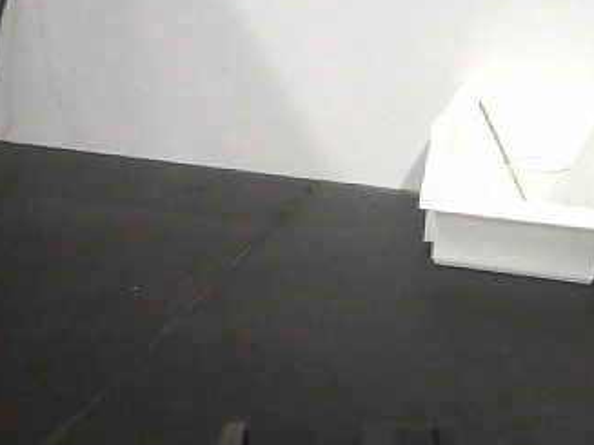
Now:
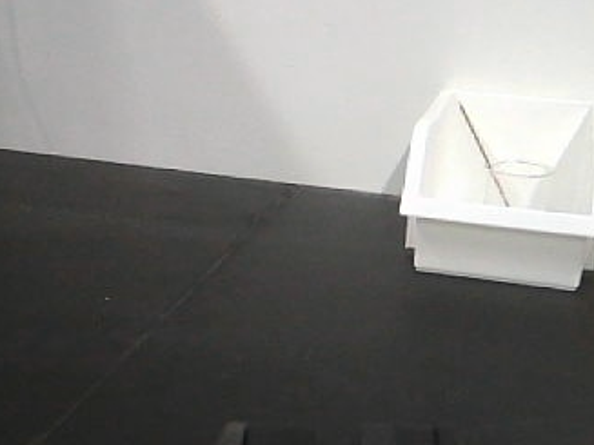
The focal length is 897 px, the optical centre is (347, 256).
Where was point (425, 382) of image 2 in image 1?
[444, 370]
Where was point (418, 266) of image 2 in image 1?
[437, 259]
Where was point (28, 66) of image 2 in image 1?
[55, 63]
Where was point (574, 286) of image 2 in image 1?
[590, 279]
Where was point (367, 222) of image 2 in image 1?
[386, 216]
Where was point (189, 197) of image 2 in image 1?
[212, 191]
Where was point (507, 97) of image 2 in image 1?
[525, 94]
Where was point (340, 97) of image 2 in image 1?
[360, 94]
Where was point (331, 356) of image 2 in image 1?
[352, 345]
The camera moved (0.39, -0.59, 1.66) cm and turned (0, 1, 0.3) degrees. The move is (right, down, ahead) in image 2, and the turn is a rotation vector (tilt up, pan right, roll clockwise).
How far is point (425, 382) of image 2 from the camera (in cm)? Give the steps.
Same point in image 1: (444, 370)
Lens distortion: small
Corrected for the turn = (444, 370) rotated by (0, -1, -0.3) degrees = (429, 369)
Shift in y = 369 - 382 = -13 px
Pixels from centre = 369 - 256 = 113 px
Depth = (focal length · move down - pixels from centre · move ahead) / shift = (897 · (-0.59) - 113 · 1.66) / (-13) = (-529.23 - 187.58) / (-13) = -716.81 / (-13) = 55.1 cm
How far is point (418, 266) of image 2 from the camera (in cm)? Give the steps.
Same point in image 1: (437, 259)
Lens distortion: small
Corrected for the turn = (437, 259) rotated by (0, -1, -0.3) degrees = (421, 259)
Shift in y = 259 - 266 = -7 px, too small to triangulate
Depth ≈ 72.6 cm
